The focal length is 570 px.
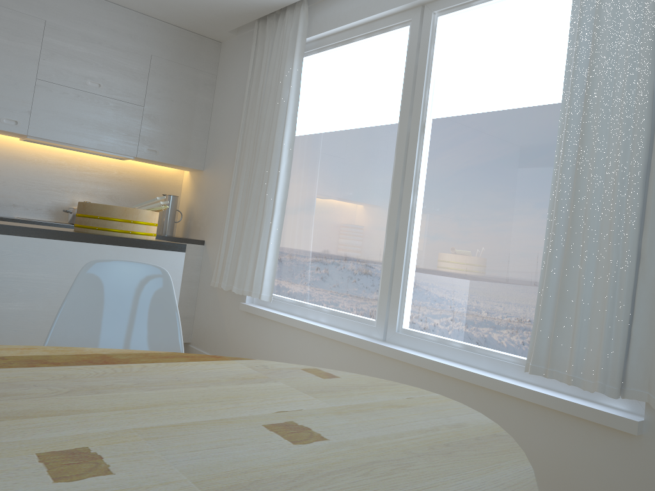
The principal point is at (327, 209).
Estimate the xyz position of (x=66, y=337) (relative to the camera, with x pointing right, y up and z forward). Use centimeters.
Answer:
(-75, -37, 163)

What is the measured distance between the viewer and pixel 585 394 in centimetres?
225

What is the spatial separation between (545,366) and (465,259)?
707 mm

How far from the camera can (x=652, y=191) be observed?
2.02 m

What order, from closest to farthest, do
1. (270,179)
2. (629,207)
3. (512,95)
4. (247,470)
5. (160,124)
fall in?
(247,470) → (629,207) → (512,95) → (270,179) → (160,124)

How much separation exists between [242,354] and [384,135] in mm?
1893

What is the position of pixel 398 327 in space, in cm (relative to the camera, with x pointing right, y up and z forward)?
(38, -64, 307)

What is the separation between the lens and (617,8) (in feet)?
7.31

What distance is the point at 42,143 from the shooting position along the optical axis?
172 inches

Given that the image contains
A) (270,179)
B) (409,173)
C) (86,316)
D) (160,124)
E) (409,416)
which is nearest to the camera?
(409,416)

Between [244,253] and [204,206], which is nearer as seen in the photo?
[244,253]

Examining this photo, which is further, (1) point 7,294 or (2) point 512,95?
(2) point 512,95

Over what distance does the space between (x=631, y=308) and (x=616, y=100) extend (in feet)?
2.58

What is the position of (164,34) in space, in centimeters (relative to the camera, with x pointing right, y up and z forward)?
(-135, 145, 468)

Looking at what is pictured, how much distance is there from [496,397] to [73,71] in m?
3.68

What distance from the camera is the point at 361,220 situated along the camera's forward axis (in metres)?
3.44

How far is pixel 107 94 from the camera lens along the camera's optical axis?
4.40m

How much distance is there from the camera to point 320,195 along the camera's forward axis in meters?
3.78

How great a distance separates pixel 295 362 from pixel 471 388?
4.37 ft

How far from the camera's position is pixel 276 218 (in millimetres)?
3861

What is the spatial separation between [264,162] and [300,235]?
603mm

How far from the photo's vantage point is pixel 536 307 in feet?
7.70

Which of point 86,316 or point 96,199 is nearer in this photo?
point 86,316
